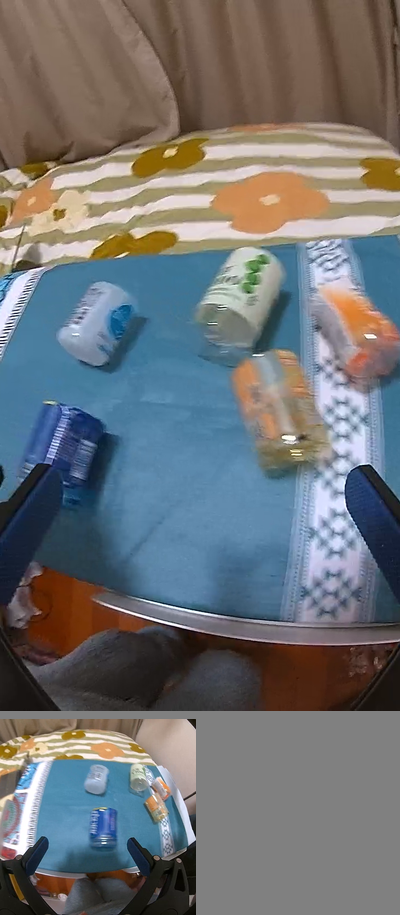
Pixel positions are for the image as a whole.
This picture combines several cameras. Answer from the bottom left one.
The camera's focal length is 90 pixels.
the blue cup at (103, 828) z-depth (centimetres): 18.6
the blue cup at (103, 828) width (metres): 0.059
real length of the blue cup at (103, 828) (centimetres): 8.8
